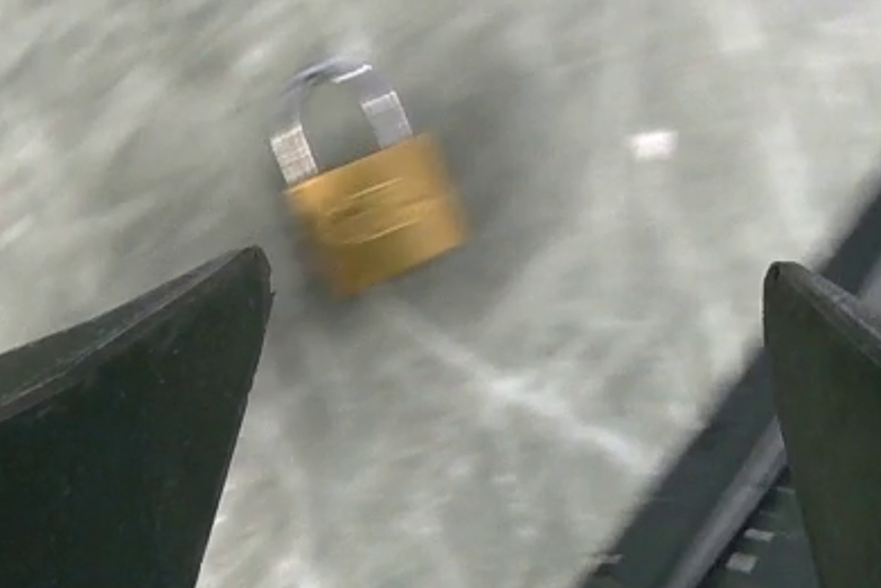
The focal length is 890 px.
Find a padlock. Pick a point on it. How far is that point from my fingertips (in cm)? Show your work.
Where the fingertips would meet: at (514, 277), depth ~ 14.9 cm
Padlock: at (384, 212), depth ~ 22.4 cm
Forward = object depth - fingertip depth = 22.4 - 14.9 = 7.5 cm
Right of the fingertips ~ -3.6 cm
Down from the fingertips ~ -0.7 cm
Total distance = sqrt(forward**2 + right**2 + down**2) = sqrt(7.5**2 + (-3.6)**2 + (-0.7)**2) = 8.3 cm
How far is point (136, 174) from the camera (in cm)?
21.1
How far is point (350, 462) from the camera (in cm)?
22.9
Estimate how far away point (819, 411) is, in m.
0.117
